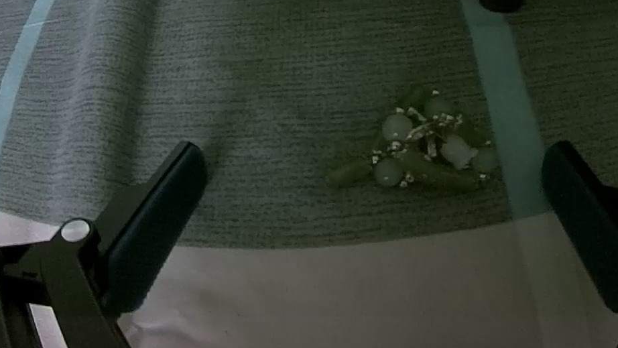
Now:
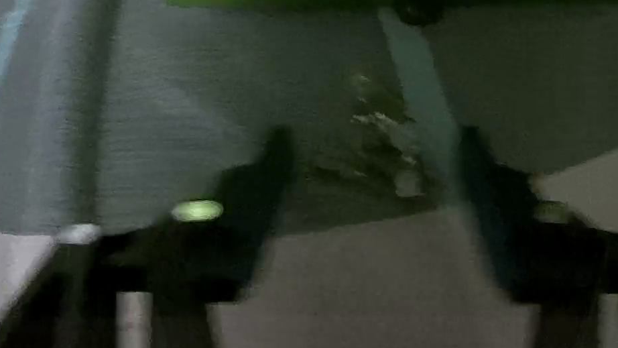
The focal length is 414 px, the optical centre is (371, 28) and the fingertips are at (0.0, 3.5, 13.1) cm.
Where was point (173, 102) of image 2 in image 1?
[223, 84]
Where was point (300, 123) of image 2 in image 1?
[362, 115]
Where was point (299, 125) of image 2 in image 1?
[361, 116]
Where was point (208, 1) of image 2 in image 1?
out of view
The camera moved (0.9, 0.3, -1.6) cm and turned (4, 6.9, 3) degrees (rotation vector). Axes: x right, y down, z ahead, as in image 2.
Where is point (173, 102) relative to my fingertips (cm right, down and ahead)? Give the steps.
Match in image 1: (223, 84)
Lens distortion: too large to triangulate
Depth by eye ≈ 13.9 cm
Right of the camera ≈ -7.3 cm
Down from the camera ≈ 2.7 cm
From the fingertips = (right, down, depth) - fingertips = (-7.3, 2.7, 13.9) - (0.0, 3.5, 13.1) = (-7.3, -0.8, 0.8) cm
If I closed now, would that point be between the fingertips? no
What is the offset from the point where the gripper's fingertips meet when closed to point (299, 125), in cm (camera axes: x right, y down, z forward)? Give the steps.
Match in image 1: (361, 116)
Lens distortion: small
Corrected for the turn = (361, 116) rotated by (-4, -6.9, -3) degrees = (316, 149)
Parallax in y = 149 - 125 = 24 px
Pixels from centre = 149 - 28 = 121 px
Depth = (focal length · move down - pixels from centre · move ahead) / parallax = (414 · 0.3 - 121 · (-1.6)) / 24 = (124.2 - (-193.6)) / 24 = 317.8 / 24 = 13.2 cm
Right of the camera = (x - centre x) · depth / focal length = (299 - 371) · 13.2 / 414 = -2.3 cm
Down from the camera = (y - centre y) · depth / focal length = (125 - 28) · 13.2 / 414 = 3.1 cm
From the fingertips = (right, down, depth) - fingertips = (-2.3, 3.1, 13.2) - (0.0, 3.5, 13.1) = (-2.3, -0.4, 0.1) cm
If I closed now, would that point be between the fingertips? maybe
